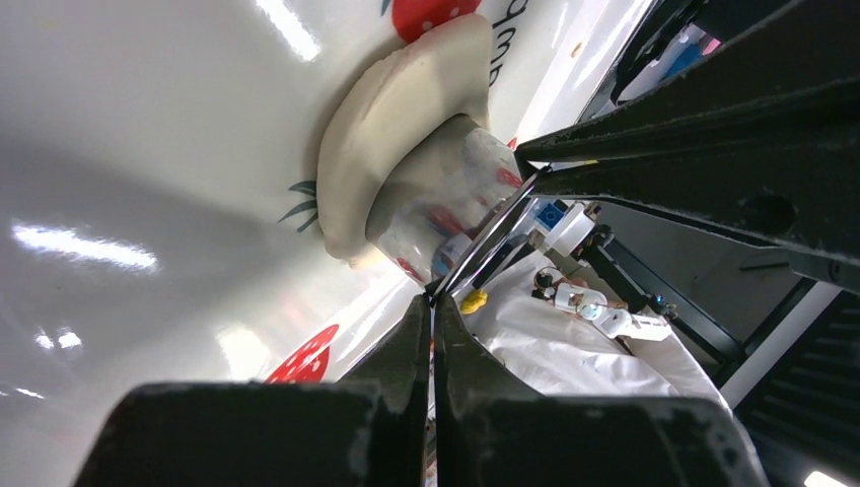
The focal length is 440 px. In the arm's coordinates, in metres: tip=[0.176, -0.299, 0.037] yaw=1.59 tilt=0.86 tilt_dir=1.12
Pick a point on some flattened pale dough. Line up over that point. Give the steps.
Flattened pale dough: at (390, 122)
Going straight down, the gripper lands at: (375, 247)
Error right in the picture: about 0.014 m
Error up in the picture: about 0.062 m
Picture right, in the arm's axes = (cos(yaw), sin(yaw)) = (cos(1.59), sin(1.59)) = (-0.019, 1.000)
Picture up, in the arm's axes = (-sin(yaw), cos(yaw)) = (-1.000, -0.019)
Move = error right * picture right + error up * picture up = 0.014 * (-0.019, 1.000) + 0.062 * (-1.000, -0.019) = (-0.062, 0.013) m
Goal = tip + move = (0.176, -0.299) + (-0.062, 0.013) = (0.114, -0.286) m
Length of the move = sqrt((-0.062)^2 + 0.013^2) = 0.063 m
Lined up before the move (within 0.02 m)? 0.063 >= 0.02, so no
